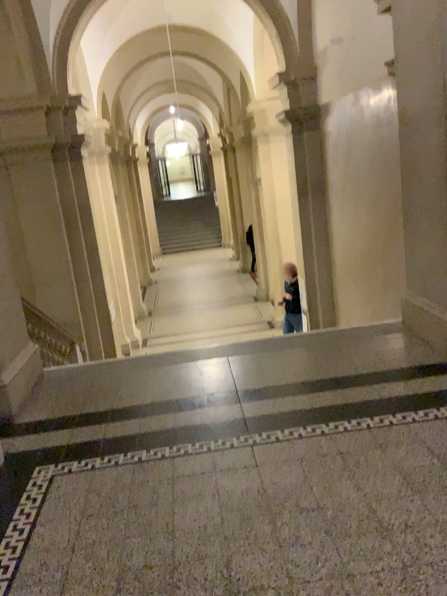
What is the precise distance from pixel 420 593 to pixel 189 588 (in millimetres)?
754

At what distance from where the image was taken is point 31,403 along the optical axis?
3.76m

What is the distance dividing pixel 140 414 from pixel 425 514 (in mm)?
1772

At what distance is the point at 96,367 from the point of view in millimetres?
4311

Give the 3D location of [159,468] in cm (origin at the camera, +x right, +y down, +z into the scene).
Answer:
(-31, 82, 279)

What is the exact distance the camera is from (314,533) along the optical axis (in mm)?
2191

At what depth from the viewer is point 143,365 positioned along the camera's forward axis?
4.22 m

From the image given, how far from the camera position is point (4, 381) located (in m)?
3.70

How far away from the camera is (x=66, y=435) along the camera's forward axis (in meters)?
3.28

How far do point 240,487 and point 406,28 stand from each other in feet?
10.0

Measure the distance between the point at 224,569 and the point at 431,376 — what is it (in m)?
1.94

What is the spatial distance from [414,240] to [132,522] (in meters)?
2.63

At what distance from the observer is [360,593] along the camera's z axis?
188 centimetres

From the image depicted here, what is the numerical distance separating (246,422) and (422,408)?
3.09 ft

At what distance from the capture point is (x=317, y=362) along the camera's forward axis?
391 cm

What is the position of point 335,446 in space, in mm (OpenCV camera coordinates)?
(539, 713, 2788)

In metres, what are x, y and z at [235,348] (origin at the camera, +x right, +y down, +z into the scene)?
(0.09, 0.38, 4.27)

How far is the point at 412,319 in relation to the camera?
13.5 feet
